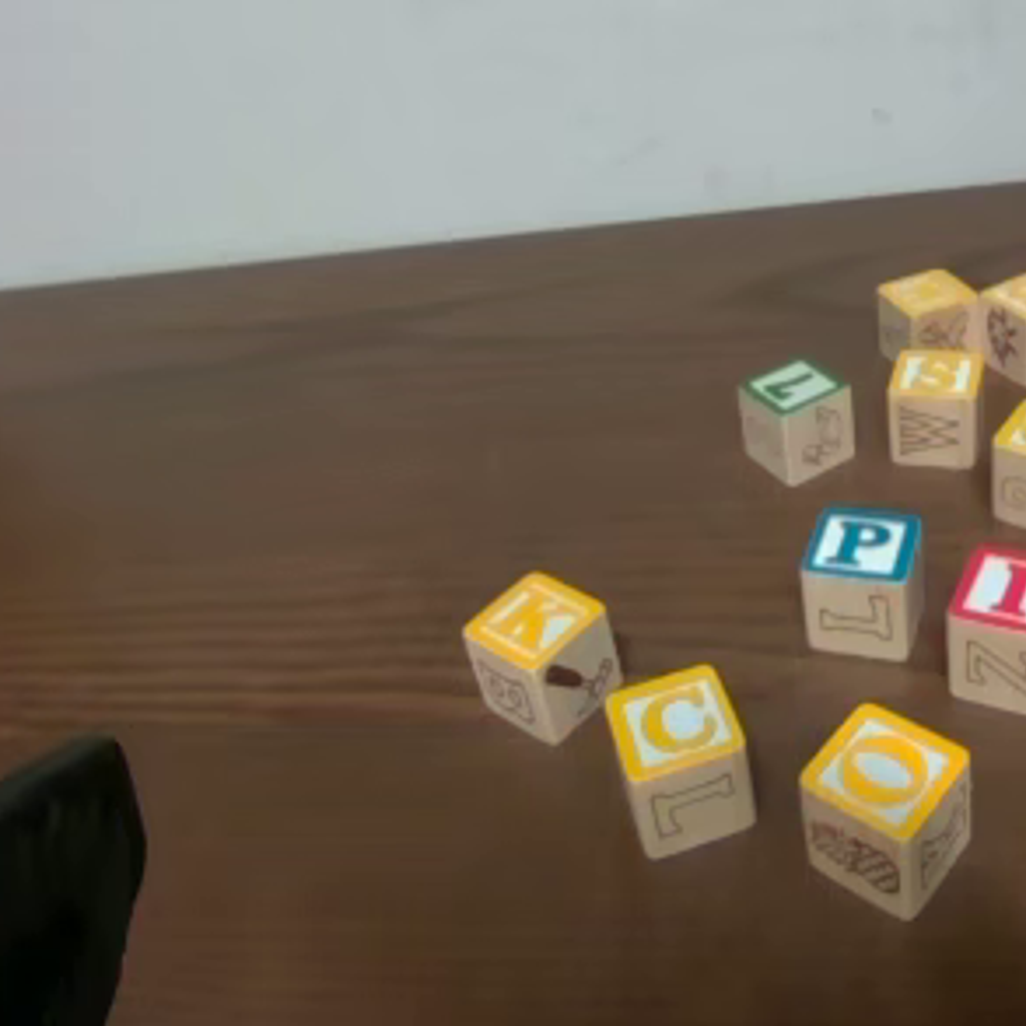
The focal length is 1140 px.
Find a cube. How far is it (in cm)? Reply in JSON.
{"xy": [891, 772], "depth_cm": 25.8}
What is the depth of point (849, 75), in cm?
57.5
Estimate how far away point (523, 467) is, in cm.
43.7
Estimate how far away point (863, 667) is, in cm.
32.6
